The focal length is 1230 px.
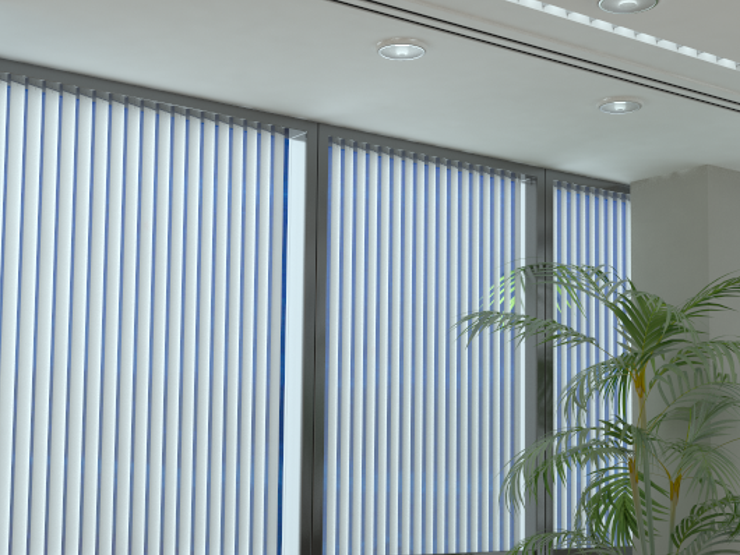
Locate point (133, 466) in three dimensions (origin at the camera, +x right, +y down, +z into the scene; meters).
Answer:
(-1.13, 0.90, 5.80)

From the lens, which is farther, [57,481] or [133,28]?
[57,481]

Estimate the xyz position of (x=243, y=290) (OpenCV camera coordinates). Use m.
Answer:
(-0.64, 0.07, 6.27)

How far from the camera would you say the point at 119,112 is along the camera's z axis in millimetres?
5943

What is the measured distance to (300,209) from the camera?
21.0ft

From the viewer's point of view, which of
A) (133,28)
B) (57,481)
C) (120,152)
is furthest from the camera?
(120,152)

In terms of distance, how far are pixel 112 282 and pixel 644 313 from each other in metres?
2.68

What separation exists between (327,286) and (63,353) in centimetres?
154

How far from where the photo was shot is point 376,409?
667 centimetres

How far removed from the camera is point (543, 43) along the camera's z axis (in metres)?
5.22

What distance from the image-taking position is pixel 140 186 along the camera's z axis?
236 inches

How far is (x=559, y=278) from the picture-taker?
7.47 meters

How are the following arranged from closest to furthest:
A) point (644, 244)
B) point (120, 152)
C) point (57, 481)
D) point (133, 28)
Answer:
point (133, 28), point (57, 481), point (120, 152), point (644, 244)

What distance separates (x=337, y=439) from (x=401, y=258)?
1.10m

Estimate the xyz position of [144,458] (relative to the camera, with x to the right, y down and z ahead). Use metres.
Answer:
(-1.07, 0.86, 5.81)

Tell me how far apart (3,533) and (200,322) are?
4.51 ft

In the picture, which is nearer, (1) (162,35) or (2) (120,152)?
(1) (162,35)

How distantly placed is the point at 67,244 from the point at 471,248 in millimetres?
2477

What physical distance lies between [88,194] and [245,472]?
1.55 meters

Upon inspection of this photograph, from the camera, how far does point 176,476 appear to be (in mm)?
5896

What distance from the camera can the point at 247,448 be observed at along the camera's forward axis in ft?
20.1

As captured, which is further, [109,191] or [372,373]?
[372,373]

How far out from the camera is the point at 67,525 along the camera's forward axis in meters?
5.53
